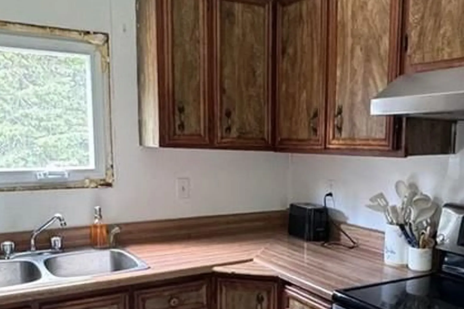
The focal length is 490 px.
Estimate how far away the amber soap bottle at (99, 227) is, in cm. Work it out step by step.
Opposite edges: (95, 206), (101, 248)
True size ≈ 21.5 cm
Size in the image = √((101 − 95)² + (248 − 206)²) = 42 px
Depth = focal length × true size ÷ size in the image = 490 × 21.5 ÷ 42 = 250.8 cm
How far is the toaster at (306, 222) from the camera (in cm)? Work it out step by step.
Opposite edges: (287, 222), (330, 222)
True size ≈ 23.3 cm
Size in the image = 330 − 287 = 43 px
Depth = focal length × true size ÷ size in the image = 490 × 23.3 ÷ 43 = 265.5 cm
